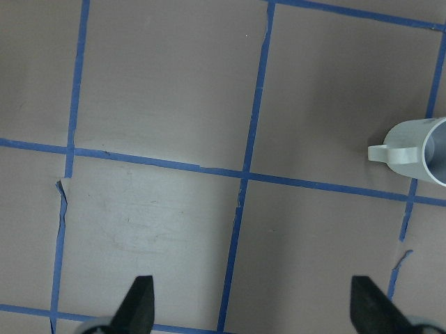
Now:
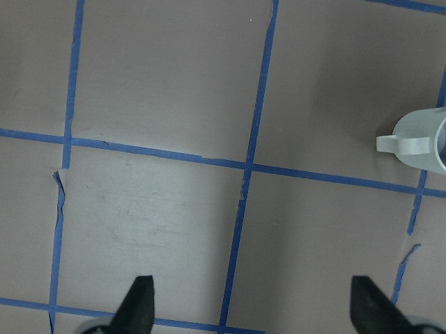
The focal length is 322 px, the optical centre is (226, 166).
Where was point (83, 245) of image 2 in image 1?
[85, 252]
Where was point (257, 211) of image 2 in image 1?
[254, 218]
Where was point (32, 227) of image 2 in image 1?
[35, 235]
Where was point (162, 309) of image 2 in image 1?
[161, 316]
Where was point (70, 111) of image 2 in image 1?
[73, 123]
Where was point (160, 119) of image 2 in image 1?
[160, 130]
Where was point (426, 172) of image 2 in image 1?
[416, 180]
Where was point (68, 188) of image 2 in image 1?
[70, 196]
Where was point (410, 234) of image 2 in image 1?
[402, 240]
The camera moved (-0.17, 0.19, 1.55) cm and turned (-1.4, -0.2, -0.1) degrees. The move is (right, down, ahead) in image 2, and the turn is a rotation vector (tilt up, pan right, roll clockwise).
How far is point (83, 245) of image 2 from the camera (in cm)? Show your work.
Same point in image 1: (85, 252)
Lens distortion: small
With the camera's turn undone = (85, 252) rotated by (1.4, 0.2, 0.1) degrees = (87, 243)
Parallax in x = 87 − 83 = 4 px, too small to triangulate
Estimated depth ≈ 44.3 cm
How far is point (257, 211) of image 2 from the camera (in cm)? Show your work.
Same point in image 1: (254, 218)
Lens distortion: small
With the camera's turn undone = (254, 218) rotated by (1.4, 0.2, 0.1) degrees = (255, 210)
Parallax in x = 255 − 257 = -2 px, too small to triangulate
Estimated depth ≈ 44.4 cm
